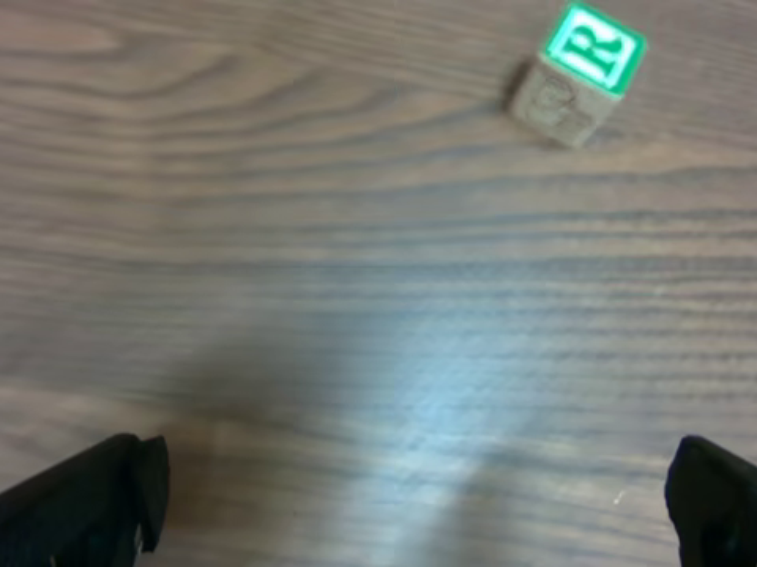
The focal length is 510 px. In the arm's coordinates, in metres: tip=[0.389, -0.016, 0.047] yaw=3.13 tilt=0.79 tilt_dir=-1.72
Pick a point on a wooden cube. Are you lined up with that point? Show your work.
Wooden cube: pixel (581, 71)
Spot straight below the gripper: (365, 462)
Offset right in the image ≈ 0.062 m
Offset up in the image ≈ 0.119 m
Image right, in the arm's axes = (cos(yaw), sin(yaw)) = (cos(3.13), sin(3.13)) = (-1.000, 0.012)
Image up, in the arm's axes = (-sin(yaw), cos(yaw)) = (-0.012, -1.000)
Move = offset right × image right + offset up × image up = 0.062 × (-1.000, 0.012) + 0.119 × (-0.012, -1.000) = (-0.063, -0.118) m
Goal = tip + move = (0.389, -0.016) + (-0.063, -0.118) = (0.326, -0.134) m
Length of the move = √((-0.063)² + (-0.118)²) = 0.134 m
Lined up (within 0.02 m)? 0.134 ≥ 0.02, so no
